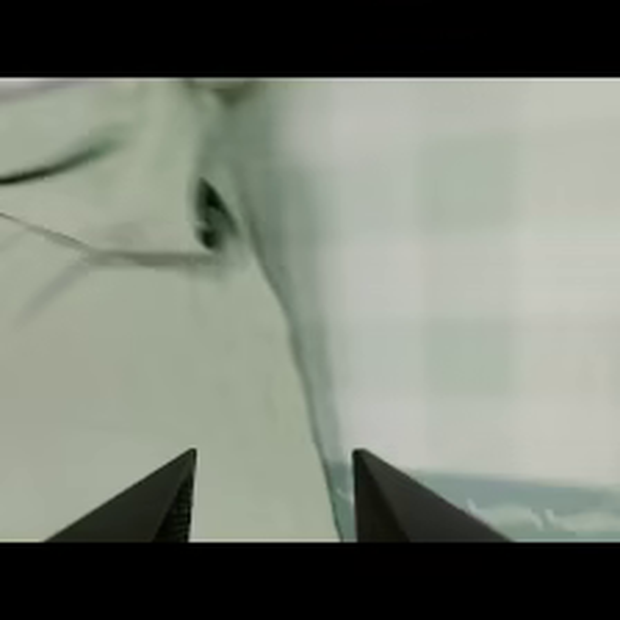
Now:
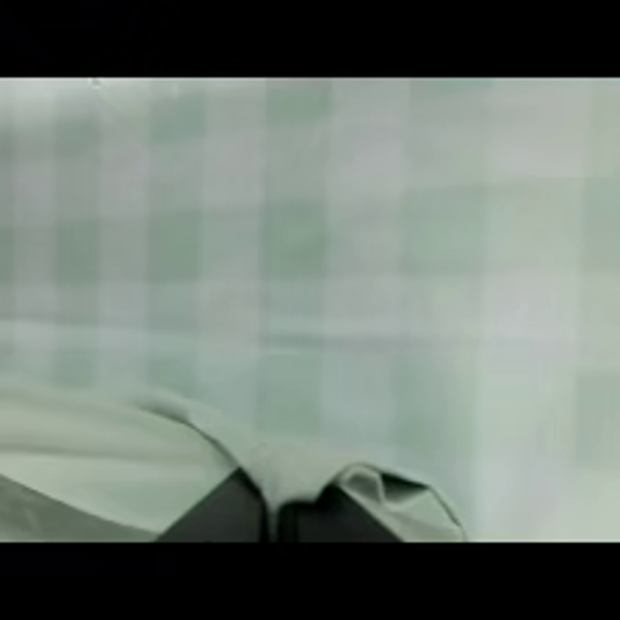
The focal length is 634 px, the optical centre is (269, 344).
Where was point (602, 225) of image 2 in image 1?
out of view
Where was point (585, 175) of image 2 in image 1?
out of view
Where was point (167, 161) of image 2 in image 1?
out of view
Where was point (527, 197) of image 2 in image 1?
out of view
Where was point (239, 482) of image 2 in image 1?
on the gripper
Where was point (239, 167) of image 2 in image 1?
out of view
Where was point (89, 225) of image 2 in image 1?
out of view
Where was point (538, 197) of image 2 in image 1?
out of view
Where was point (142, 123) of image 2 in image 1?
out of view
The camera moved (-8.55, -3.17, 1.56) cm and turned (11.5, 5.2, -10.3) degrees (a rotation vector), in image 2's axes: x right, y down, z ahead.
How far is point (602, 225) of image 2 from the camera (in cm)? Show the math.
Same point in image 1: out of view, so can't triangulate
Depth ≈ 27.0 cm
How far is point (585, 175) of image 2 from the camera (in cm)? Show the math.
Same point in image 1: out of view, so can't triangulate
Depth ≈ 27.4 cm
